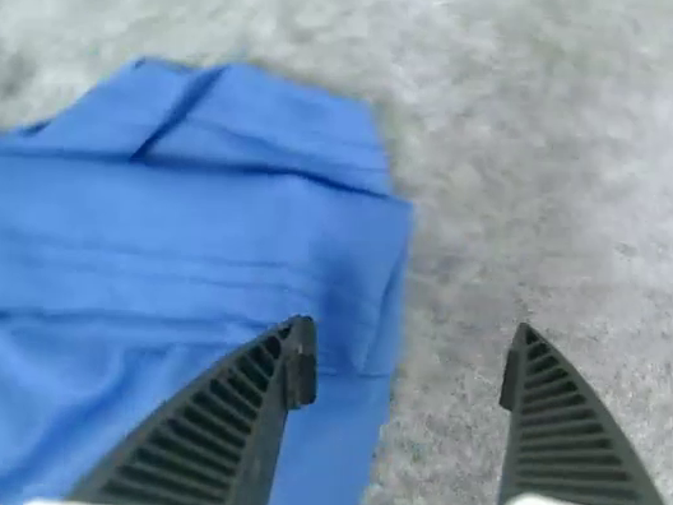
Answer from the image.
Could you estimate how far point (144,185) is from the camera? About 162 millimeters
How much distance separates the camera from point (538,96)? About 189 millimeters
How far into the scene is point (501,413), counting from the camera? About 192 millimeters
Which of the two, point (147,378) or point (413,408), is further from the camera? Point (413,408)
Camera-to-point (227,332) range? About 167 millimeters
